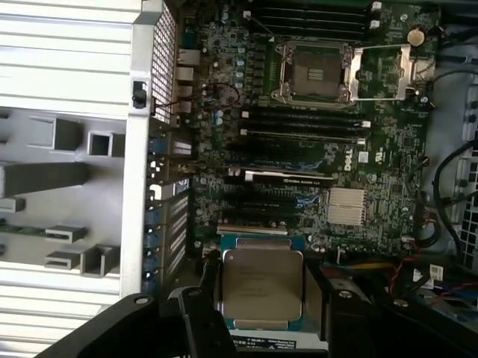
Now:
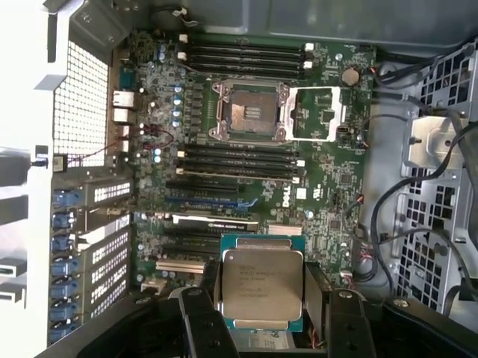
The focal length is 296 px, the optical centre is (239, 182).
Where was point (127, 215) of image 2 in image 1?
[186, 179]
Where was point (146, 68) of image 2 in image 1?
[207, 29]
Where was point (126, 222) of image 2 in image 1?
[185, 186]
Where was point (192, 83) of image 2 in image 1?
[254, 44]
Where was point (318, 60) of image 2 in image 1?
[382, 21]
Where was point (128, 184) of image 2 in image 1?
[190, 146]
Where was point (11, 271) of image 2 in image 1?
[68, 237]
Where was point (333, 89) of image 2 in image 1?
[402, 47]
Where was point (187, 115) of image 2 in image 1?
[248, 77]
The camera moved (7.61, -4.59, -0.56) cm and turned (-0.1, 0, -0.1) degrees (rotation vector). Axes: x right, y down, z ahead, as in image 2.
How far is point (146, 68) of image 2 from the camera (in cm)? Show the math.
Match in image 1: (207, 29)
Lens distortion: small
With the camera's turn undone = (207, 29) rotated by (0.1, 0, 0.1) degrees = (207, 28)
Shift in x = 207 - 146 = 61 px
Pixels from centre = 207 - 239 = -32 px
Depth = (focal length · move right - pixels from centre · move ahead) / shift = (296 · 7.61 - (-32) · (-0.56)) / 61 = (2252.56 - 17.92) / 61 = 2234.64 / 61 = 36.6 cm
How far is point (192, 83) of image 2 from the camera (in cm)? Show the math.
Match in image 1: (254, 44)
Lens distortion: small
With the camera's turn undone = (254, 44) rotated by (0.1, 0, 0.1) degrees = (254, 43)
Shift in x = 254 - 192 = 62 px
Pixels from centre = 254 - 239 = 15 px
Depth = (focal length · move right - pixels from centre · move ahead) / shift = (296 · 7.61 - 15 · (-0.56)) / 62 = (2252.56 - (-8.4)) / 62 = 2260.96 / 62 = 36.5 cm
